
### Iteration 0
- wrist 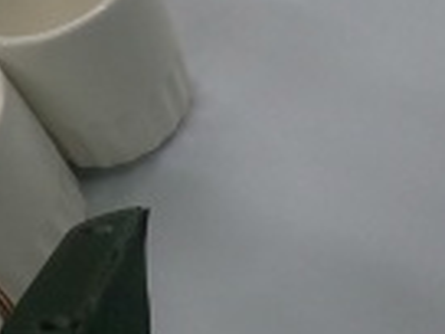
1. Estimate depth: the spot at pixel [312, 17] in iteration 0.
28.6 cm.

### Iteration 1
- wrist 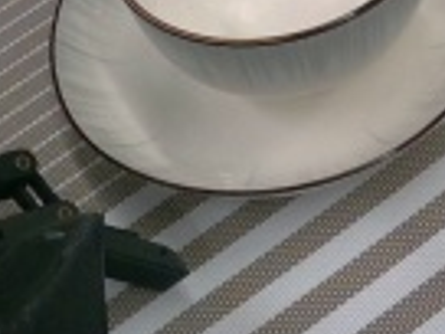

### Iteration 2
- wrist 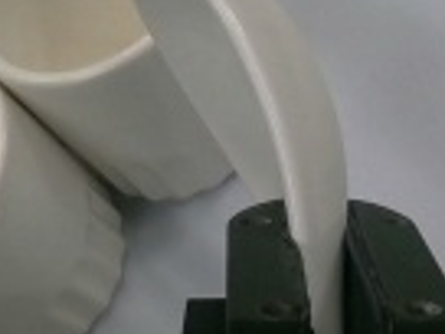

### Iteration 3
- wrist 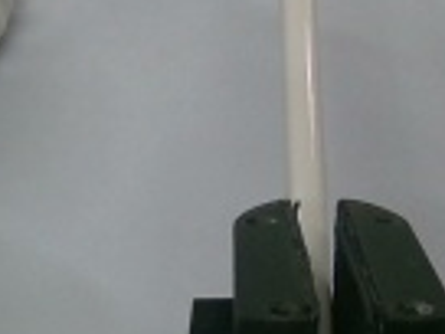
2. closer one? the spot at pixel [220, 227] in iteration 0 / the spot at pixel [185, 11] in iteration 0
The spot at pixel [220, 227] in iteration 0.
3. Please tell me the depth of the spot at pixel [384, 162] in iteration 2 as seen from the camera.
20.1 cm.
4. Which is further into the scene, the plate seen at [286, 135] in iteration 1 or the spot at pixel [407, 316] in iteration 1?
The plate seen at [286, 135] in iteration 1.
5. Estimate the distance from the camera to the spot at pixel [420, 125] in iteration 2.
20.3 cm.
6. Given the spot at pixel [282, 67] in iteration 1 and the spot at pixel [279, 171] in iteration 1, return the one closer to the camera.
The spot at pixel [282, 67] in iteration 1.
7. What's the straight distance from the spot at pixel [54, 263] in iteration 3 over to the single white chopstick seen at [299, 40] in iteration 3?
8.5 cm.
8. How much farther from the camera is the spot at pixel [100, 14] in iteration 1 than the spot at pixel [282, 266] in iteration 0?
9.1 cm.
